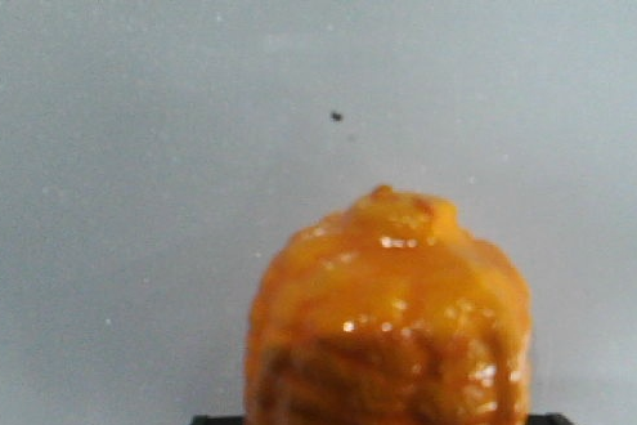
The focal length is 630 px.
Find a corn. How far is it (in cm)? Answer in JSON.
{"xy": [387, 370], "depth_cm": 7.6}
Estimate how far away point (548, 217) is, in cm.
11.1
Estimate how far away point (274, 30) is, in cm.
10.1
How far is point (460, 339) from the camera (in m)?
0.078
